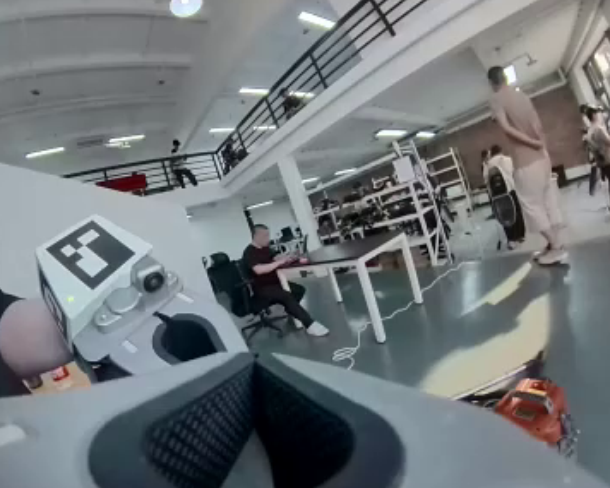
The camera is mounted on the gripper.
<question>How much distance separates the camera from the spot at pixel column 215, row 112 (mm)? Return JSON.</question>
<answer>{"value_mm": 6558}</answer>
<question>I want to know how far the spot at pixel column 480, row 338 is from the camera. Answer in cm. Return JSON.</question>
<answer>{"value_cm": 152.8}</answer>
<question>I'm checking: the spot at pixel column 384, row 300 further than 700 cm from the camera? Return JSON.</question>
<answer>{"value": false}</answer>
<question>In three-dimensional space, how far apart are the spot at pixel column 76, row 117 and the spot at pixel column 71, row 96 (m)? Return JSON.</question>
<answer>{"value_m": 0.773}</answer>
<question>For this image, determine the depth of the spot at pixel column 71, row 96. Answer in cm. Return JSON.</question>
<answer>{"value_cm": 386.1}</answer>
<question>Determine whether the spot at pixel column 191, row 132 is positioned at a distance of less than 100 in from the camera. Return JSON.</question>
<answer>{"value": false}</answer>
